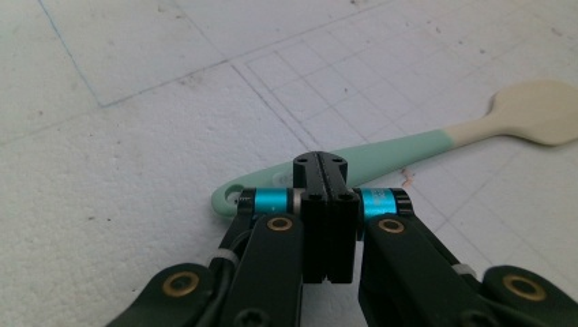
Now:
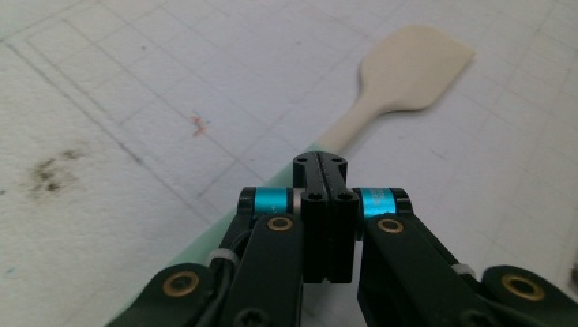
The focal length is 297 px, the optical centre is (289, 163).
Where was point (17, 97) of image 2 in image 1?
[241, 114]
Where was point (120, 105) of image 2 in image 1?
[330, 140]
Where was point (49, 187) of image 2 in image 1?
hidden
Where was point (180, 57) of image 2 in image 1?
[379, 106]
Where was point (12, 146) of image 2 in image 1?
[241, 159]
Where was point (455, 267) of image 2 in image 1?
on the gripper
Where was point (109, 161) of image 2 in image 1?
hidden
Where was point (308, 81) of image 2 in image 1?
[503, 153]
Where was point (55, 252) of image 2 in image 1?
hidden
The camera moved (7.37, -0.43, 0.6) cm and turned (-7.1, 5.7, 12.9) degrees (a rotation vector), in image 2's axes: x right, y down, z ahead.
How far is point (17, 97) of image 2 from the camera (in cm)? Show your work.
Match in image 1: (241, 114)
Lens distortion: small
With the camera's turn undone = (241, 114) rotated by (7.1, -5.7, -12.9) degrees = (194, 90)
Shift in x = 194 - 17 = 177 px
Pixels from centre = 194 - 289 = -95 px
Depth = (focal length * move right - pixels from centre * move ahead) / shift = (297 * 7.37 - (-95) * 0.6) / 177 = (2188.89 - (-57)) / 177 = 2245.89 / 177 = 12.7 cm
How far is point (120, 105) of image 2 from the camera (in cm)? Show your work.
Match in image 1: (330, 140)
Lens distortion: small
With the camera's turn undone = (330, 140) rotated by (7.1, -5.7, -12.9) degrees = (291, 98)
Shift in x = 291 - 120 = 171 px
Pixels from centre = 291 - 289 = 2 px
Depth = (focal length * move right - pixels from centre * move ahead) / shift = (297 * 7.37 - 2 * 0.6) / 171 = (2188.89 - 1.2) / 171 = 2187.69 / 171 = 12.8 cm
